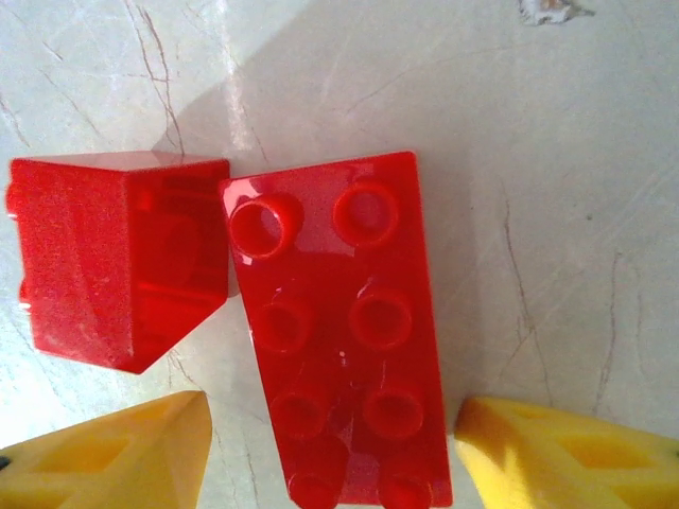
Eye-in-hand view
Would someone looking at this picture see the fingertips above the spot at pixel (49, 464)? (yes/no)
yes
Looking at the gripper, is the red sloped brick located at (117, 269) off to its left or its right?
left
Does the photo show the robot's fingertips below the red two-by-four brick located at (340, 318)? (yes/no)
yes
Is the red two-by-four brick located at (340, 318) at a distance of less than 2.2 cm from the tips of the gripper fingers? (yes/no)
no
